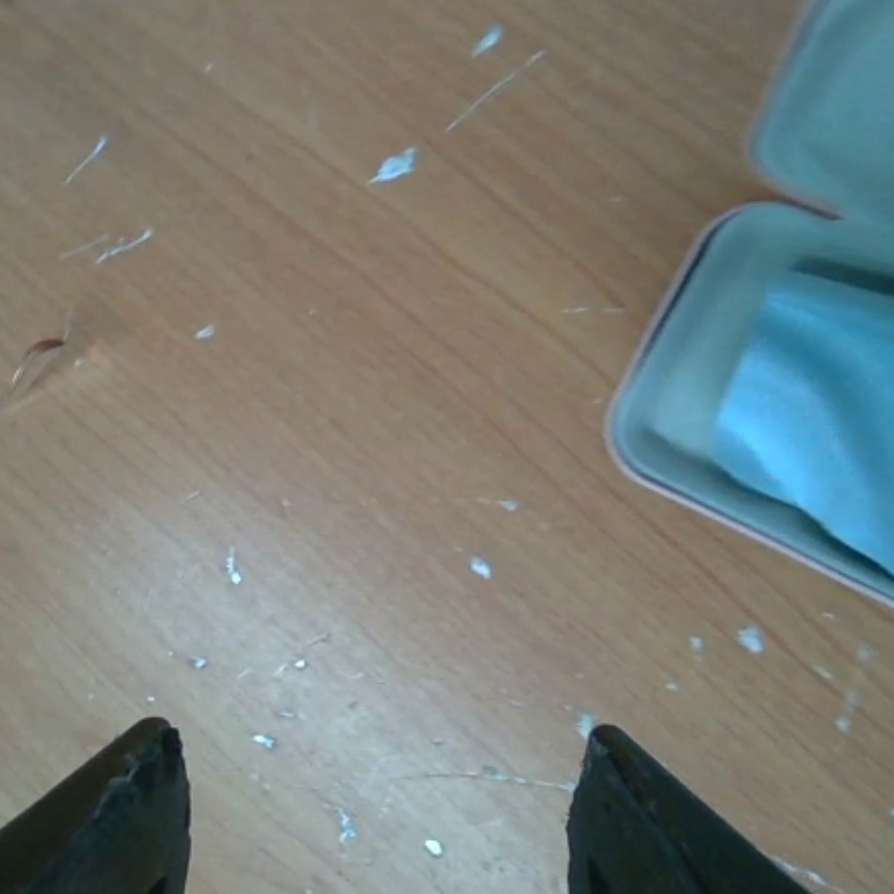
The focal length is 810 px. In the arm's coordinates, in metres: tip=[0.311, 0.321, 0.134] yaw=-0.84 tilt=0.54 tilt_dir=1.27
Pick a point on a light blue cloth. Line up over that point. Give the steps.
Light blue cloth: pixel (874, 410)
Going straight down, the gripper lands at: (520, 588)
Error right in the picture ~ 0.078 m
Error up in the picture ~ 0.044 m
Picture right, in the arm's axes = (cos(yaw), sin(yaw)) = (cos(-0.84), sin(-0.84)) = (0.667, -0.745)
Picture up, in the arm's axes = (-sin(yaw), cos(yaw)) = (0.745, 0.667)
Move = error right * picture right + error up * picture up = 0.078 * (0.667, -0.745) + 0.044 * (0.745, 0.667) = (0.085, -0.029) m
Target = tip + move = (0.311, 0.321) + (0.085, -0.029) = (0.396, 0.292) m
Length of the move = sqrt(0.085**2 + (-0.029)**2) = 0.090 m
Lined up already (within 0.02 m)? 0.090 >= 0.02, so no
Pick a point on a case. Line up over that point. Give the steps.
Case: pixel (892, 130)
Going straight down, the gripper lands at: (520, 588)
Error right in the picture ~ 0.077 m
Error up in the picture ~ 0.098 m
Picture right, in the arm's axes = (cos(yaw), sin(yaw)) = (cos(-0.84), sin(-0.84)) = (0.667, -0.745)
Picture up, in the arm's axes = (-sin(yaw), cos(yaw)) = (0.745, 0.667)
Move = error right * picture right + error up * picture up = 0.077 * (0.667, -0.745) + 0.098 * (0.745, 0.667) = (0.124, 0.008) m
Target = tip + move = (0.311, 0.321) + (0.124, 0.008) = (0.435, 0.329) m
Length of the move = sqrt(0.124**2 + 0.008**2) = 0.124 m
Lined up already (within 0.02 m)? 0.124 >= 0.02, so no
